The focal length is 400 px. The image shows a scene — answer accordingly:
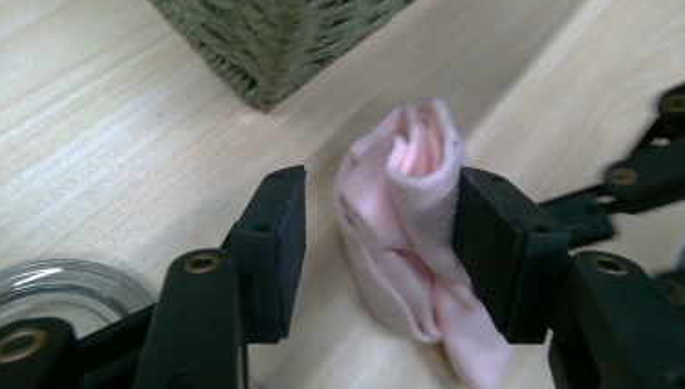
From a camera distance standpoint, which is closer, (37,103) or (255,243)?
(255,243)

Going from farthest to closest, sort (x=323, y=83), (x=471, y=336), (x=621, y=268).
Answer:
(x=323, y=83) > (x=471, y=336) > (x=621, y=268)

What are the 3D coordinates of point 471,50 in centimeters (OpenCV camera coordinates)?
(6.2, -6.8, 18.8)

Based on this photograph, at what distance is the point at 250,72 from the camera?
0.438ft

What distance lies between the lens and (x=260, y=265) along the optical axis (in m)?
0.079

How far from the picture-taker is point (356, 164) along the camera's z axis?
0.394 feet

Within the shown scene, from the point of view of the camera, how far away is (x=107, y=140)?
13.0cm

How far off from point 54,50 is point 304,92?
8.4 cm

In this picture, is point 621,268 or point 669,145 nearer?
point 621,268

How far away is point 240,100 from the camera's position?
147 mm

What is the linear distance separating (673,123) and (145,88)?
16.4 cm

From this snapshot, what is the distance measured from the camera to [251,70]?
13.1cm

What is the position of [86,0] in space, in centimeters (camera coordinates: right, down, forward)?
(-8.9, -6.8, 14.2)

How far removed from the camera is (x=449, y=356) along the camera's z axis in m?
0.130

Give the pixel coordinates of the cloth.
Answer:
(416,237)

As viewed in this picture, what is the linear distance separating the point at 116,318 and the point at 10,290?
2.8 centimetres

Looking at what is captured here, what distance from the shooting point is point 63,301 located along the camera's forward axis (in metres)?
0.113

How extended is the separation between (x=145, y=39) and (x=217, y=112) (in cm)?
3.7
